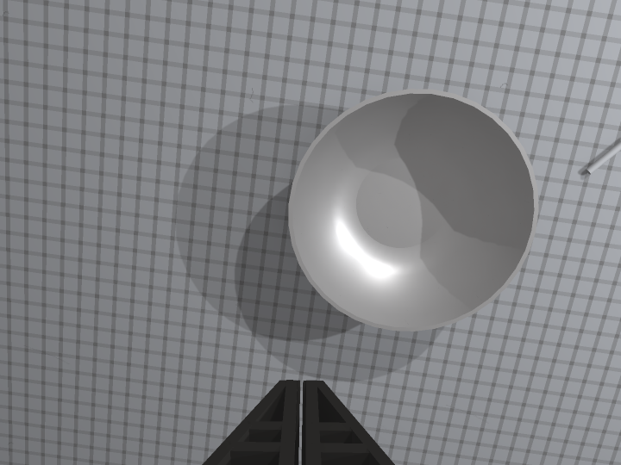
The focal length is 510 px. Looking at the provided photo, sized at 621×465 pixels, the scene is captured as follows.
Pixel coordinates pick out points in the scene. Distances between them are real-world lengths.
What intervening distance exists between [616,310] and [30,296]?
19.27 inches

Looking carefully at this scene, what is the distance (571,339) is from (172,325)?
336mm

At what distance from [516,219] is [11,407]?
46.0 centimetres

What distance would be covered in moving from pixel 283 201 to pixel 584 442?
340 mm

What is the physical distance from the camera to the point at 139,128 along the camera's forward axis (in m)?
0.396

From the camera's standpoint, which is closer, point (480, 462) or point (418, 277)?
point (418, 277)

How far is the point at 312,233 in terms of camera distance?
1.252 feet

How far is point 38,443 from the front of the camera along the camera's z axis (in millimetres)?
471

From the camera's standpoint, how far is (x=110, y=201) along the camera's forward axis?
1.349ft

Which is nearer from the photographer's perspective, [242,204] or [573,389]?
[242,204]

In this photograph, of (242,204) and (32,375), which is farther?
(32,375)

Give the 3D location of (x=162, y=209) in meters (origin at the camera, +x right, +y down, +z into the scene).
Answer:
(-0.119, -0.018, 0.411)

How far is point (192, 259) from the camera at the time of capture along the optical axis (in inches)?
16.58

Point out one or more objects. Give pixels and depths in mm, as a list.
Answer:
- bowl [413, 209]: 401 mm

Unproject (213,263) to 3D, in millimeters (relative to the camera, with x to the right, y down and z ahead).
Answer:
(-80, 25, 421)

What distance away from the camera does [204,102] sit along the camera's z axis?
1.277ft

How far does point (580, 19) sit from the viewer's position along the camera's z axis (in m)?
0.366

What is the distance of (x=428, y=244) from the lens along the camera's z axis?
40.7 centimetres
